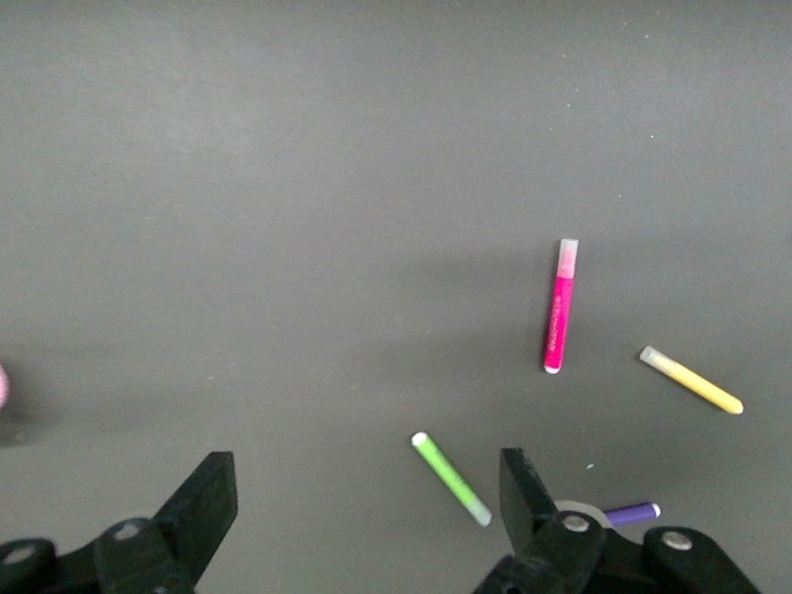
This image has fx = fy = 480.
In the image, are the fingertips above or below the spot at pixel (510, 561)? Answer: above
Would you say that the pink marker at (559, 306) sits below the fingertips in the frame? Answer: no
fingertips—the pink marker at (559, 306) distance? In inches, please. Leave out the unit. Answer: 13.4
